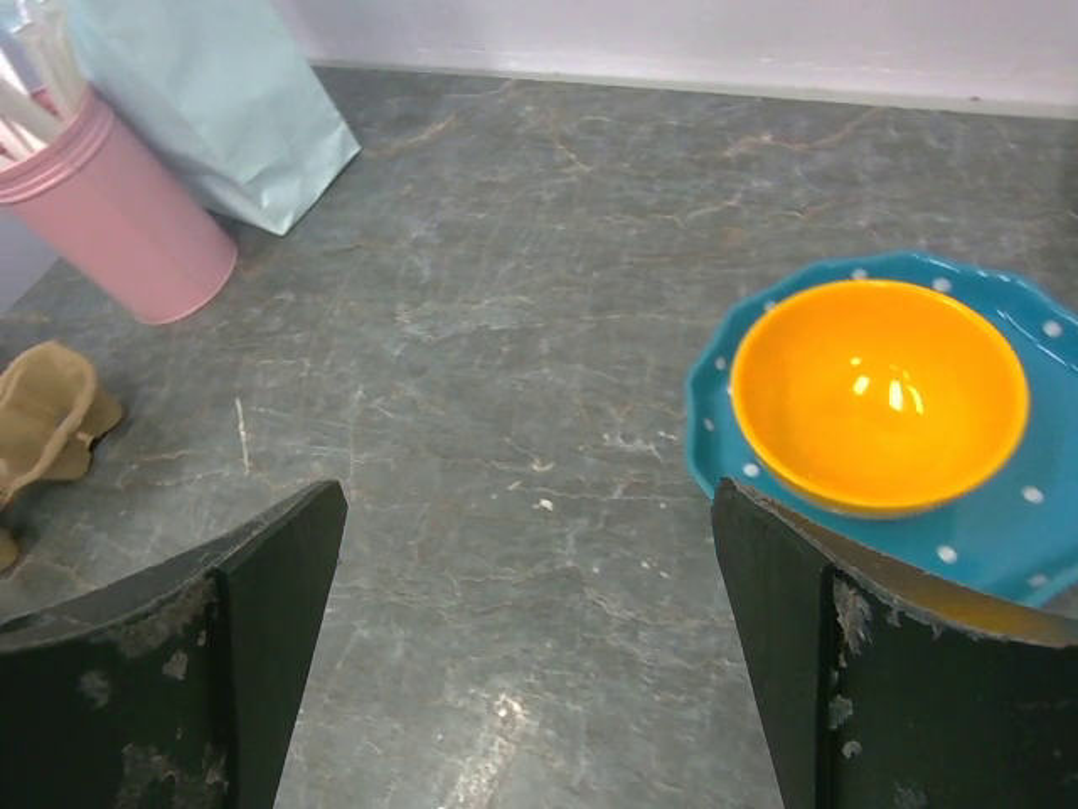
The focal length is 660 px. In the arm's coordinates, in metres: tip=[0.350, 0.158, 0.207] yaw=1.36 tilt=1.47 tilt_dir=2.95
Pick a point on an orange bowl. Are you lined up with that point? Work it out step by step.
Orange bowl: at (881, 396)
Where the gripper would land if lowered vertically: (641, 679)
Offset right in the picture ≈ 0.126 m
Offset up in the picture ≈ 0.103 m
Picture right, in the arm's axes = (cos(yaw), sin(yaw)) = (cos(1.36), sin(1.36)) = (0.209, 0.978)
Picture up, in the arm's axes = (-sin(yaw), cos(yaw)) = (-0.978, 0.209)
Move = offset right * picture right + offset up * picture up = 0.126 * (0.209, 0.978) + 0.103 * (-0.978, 0.209) = (-0.074, 0.145) m
New position = tip + move = (0.350, 0.158) + (-0.074, 0.145) = (0.276, 0.303) m
Length of the move = sqrt((-0.074)^2 + 0.145^2) = 0.163 m
Lined up (within 0.02 m)? 0.163 >= 0.02, so no
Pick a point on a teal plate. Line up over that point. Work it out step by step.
Teal plate: at (1004, 540)
Where the gripper would land if lowered vertically: (641, 679)
Offset right in the picture ≈ 0.164 m
Offset up in the picture ≈ 0.042 m
Picture right, in the arm's axes = (cos(yaw), sin(yaw)) = (cos(1.36), sin(1.36)) = (0.209, 0.978)
Picture up, in the arm's axes = (-sin(yaw), cos(yaw)) = (-0.978, 0.209)
Move = offset right * picture right + offset up * picture up = 0.164 * (0.209, 0.978) + 0.042 * (-0.978, 0.209) = (-0.007, 0.169) m
New position = tip + move = (0.350, 0.158) + (-0.007, 0.169) = (0.343, 0.327) m
Length of the move = sqrt((-0.007)^2 + 0.169^2) = 0.169 m
Already lined up (within 0.02 m)? 0.169 >= 0.02, so no
